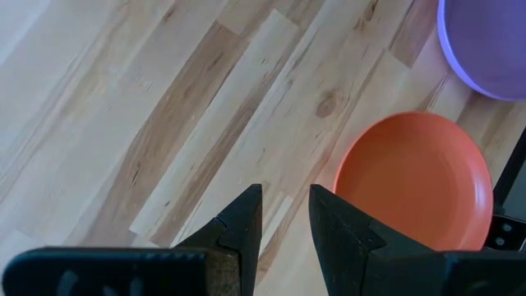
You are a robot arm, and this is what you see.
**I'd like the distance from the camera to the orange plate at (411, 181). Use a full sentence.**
The orange plate at (411, 181) is at a depth of 31.9 cm.

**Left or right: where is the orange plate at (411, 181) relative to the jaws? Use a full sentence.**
The lateral correction needed for the orange plate at (411, 181) is to the right.

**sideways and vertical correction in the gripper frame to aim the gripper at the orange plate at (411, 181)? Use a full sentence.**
The in-plane displacement from the gripper axis to the orange plate at (411, 181) amounts to 16.6 cm to the right and 8.9 cm down.

